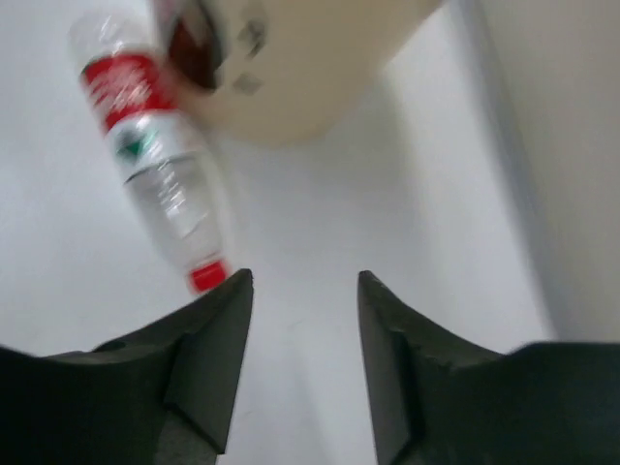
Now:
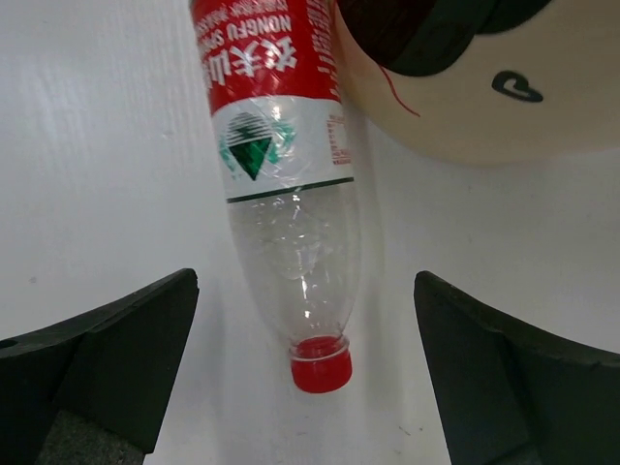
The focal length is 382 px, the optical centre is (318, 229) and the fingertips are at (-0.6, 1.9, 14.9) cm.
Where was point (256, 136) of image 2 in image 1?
[133, 139]
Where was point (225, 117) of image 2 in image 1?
[113, 134]
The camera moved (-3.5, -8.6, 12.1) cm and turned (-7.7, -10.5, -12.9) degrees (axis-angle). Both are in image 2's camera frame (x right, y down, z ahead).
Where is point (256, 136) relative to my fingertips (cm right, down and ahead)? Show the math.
Same point in image 1: (133, 139)
Lens distortion: small
With the camera's turn undone = (133, 139) rotated by (7.7, 10.5, 12.9) degrees = (236, 59)
Parallax in y = 59 - 136 = -77 px
Pixels from centre = 59 - 229 = -170 px
Depth = (focal length * move down - pixels from centre * move ahead) / parallax = (382 * (-8.6) - (-170) * 12.1) / (-77) = (-3285.2 - (-2057)) / (-77) = -1228.2 / (-77) = 16.0 cm
Right of the camera = (x - centre x) * depth / focal length = (256 - 318) * 16.0 / 382 = -2.6 cm
Down from the camera = (y - centre y) * depth / focal length = (136 - 229) * 16.0 / 382 = -3.9 cm
Offset = (right, down, depth) - fingertips = (-2.6, -3.9, 16.0) - (-0.6, 1.9, 14.9) = (-2.0, -5.8, 1.1) cm
Between the fingers? no
